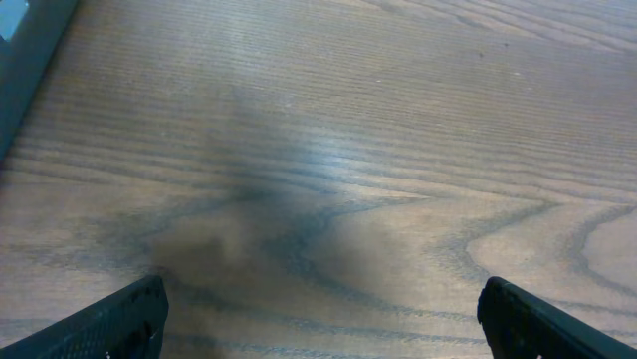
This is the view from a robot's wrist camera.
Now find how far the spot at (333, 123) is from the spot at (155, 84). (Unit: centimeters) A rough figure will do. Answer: About 12 cm, straight-line.
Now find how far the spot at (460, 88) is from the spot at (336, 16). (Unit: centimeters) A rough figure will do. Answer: About 12 cm, straight-line.
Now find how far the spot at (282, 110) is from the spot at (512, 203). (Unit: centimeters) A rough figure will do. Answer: About 18 cm, straight-line.
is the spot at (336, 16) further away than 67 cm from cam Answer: Nope.
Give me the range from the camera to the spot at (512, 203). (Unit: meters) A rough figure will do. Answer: Estimated at 0.24 m.
